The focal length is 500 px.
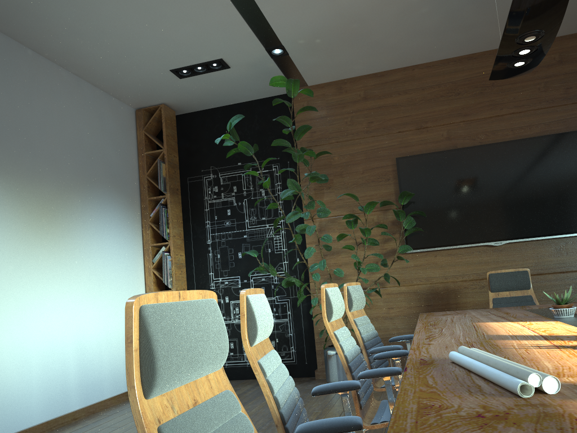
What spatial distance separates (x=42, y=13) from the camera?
4.41 metres

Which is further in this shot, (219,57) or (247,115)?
(247,115)

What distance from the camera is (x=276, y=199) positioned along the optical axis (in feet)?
21.6

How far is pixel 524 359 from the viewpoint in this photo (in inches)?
67.4

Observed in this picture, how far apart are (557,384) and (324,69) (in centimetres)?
539

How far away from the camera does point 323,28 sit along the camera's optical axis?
507cm

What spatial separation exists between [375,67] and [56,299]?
4468 millimetres

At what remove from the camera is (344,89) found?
250 inches

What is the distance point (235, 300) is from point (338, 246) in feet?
5.15

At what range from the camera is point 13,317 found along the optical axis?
4410 millimetres

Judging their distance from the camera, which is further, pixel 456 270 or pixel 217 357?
pixel 456 270

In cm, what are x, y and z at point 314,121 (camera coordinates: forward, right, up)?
(642, 33, 152)

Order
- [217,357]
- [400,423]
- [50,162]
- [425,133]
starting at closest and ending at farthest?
[400,423], [217,357], [50,162], [425,133]

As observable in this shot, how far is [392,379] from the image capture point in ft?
11.9

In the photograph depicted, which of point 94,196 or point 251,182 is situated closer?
point 94,196

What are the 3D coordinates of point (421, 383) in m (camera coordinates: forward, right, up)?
(1.46, 0.39, -0.42)

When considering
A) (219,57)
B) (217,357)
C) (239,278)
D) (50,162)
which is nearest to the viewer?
(217,357)

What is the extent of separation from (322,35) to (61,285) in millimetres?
3701

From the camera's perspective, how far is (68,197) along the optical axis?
5.28 m

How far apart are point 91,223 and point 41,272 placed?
0.95m

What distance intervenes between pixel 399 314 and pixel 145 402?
527 centimetres

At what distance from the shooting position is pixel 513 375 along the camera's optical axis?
1.31 metres

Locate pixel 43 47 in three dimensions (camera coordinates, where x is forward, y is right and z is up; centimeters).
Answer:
(496, -243, 191)
